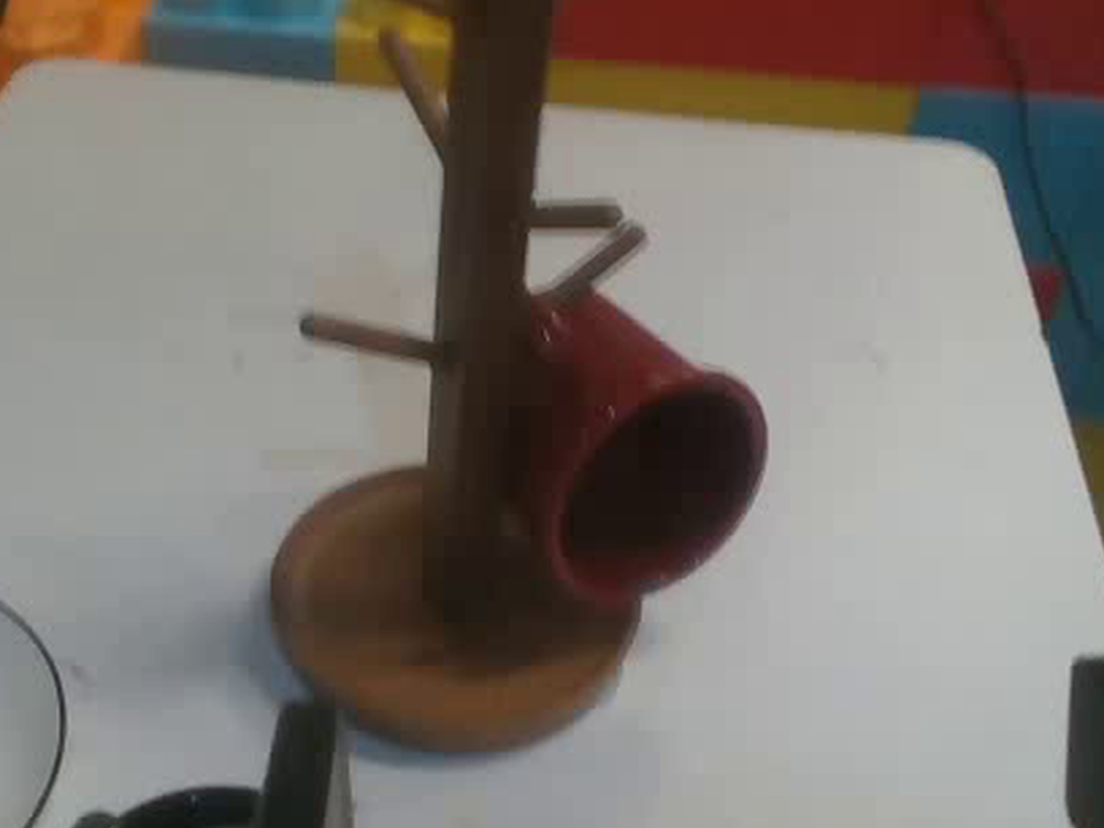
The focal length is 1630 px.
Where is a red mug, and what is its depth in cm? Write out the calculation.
Location: (631, 504)
Edges: (546, 559), (673, 351)
Apparent size = √((673 − 546)² + (559 − 351)²) = 244 px
Real size ≈ 8.9 cm
Depth = focal length × real size / apparent size = 1630 × 8.9 / 244 = 59.5 cm
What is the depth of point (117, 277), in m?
0.831
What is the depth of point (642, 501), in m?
0.655
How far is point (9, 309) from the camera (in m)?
0.805
